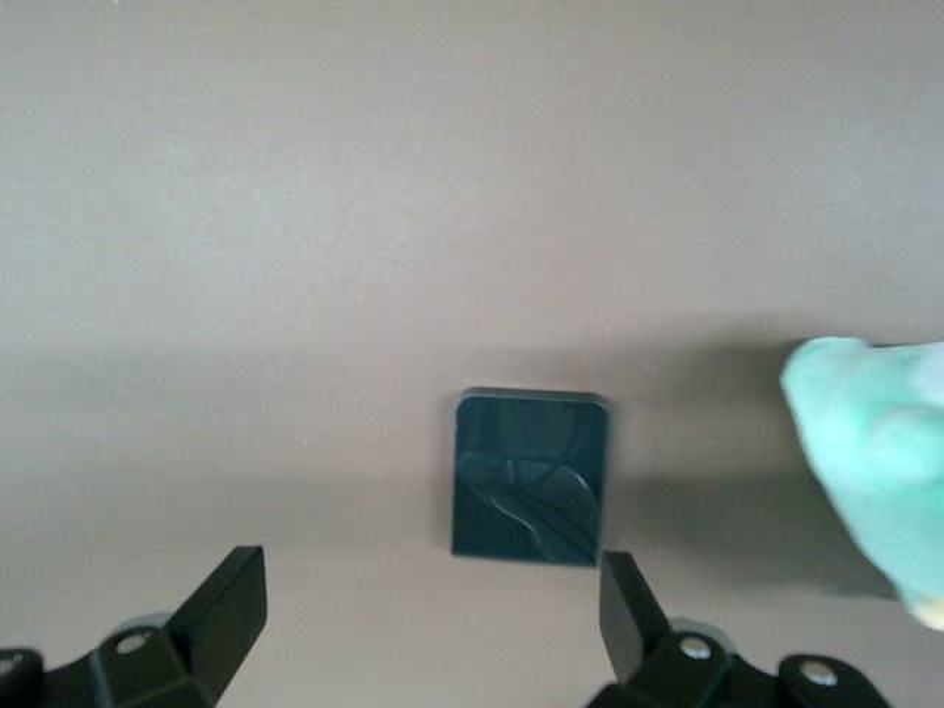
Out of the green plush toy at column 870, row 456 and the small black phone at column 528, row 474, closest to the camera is the green plush toy.
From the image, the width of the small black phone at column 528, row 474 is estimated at 72 millimeters.
